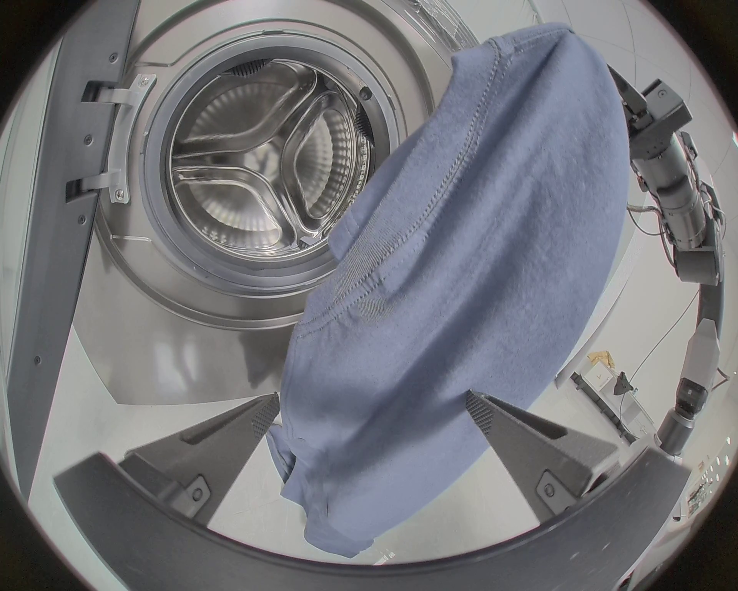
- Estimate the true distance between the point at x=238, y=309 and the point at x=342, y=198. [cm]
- 44.1 cm
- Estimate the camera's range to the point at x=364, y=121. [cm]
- 24.4 cm
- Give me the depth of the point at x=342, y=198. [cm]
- 55.9 cm
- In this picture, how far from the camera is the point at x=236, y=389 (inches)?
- 13.7 in
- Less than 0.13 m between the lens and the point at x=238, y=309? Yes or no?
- no
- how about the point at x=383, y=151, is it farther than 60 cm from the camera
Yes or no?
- no
